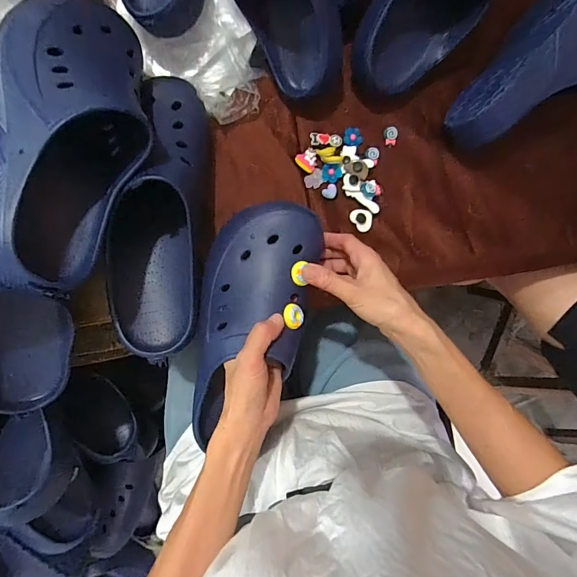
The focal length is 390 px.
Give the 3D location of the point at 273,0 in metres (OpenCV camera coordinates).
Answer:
(-0.016, -0.322, 0.440)

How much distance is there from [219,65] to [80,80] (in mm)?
195

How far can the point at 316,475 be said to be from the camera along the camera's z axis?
0.422 m

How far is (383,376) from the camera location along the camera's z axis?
573 millimetres

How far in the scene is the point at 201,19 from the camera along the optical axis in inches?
17.58

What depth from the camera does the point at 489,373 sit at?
97.6 centimetres

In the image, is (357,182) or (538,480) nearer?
(538,480)

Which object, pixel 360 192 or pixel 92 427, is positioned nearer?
pixel 360 192

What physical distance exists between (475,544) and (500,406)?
0.471 feet

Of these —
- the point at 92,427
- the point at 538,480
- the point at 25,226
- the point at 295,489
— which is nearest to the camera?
the point at 25,226

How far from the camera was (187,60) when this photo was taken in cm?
47.0

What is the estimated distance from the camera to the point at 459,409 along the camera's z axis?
0.381 m

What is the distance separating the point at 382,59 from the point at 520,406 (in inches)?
46.35

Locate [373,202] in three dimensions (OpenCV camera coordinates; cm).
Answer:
(10.4, -10.5, 47.9)

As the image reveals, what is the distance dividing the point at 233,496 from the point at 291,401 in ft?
0.655

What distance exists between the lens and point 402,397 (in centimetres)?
55.4

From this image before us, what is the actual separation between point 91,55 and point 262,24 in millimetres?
212

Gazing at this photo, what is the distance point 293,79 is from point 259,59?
53 millimetres

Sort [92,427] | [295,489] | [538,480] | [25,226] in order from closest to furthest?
[25,226] < [538,480] < [295,489] < [92,427]

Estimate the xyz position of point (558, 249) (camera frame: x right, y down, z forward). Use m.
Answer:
(0.351, -0.051, 0.510)

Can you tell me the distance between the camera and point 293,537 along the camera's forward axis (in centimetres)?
29.8

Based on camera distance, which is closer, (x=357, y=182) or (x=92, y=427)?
(x=357, y=182)

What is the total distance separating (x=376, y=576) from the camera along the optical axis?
0.233m
